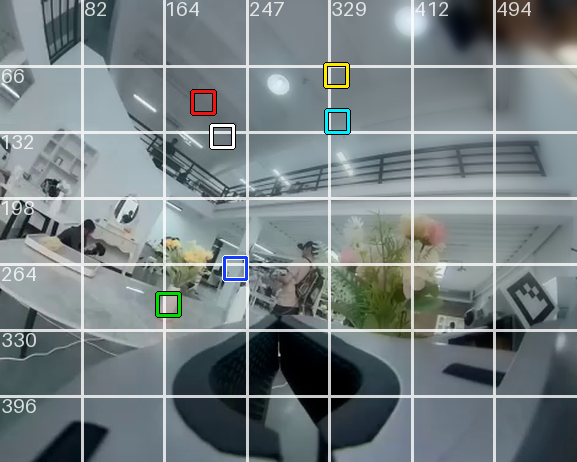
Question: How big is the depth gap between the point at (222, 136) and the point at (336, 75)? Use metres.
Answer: 2.63 m

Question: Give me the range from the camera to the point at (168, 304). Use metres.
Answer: 0.48 m

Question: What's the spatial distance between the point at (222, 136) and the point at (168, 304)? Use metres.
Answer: 6.91 m

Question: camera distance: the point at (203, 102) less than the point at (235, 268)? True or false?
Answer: False

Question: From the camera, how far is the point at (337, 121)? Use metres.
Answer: 4.00 m

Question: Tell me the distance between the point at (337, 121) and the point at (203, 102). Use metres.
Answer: 4.19 m

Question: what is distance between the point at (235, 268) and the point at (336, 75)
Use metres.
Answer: 4.76 m

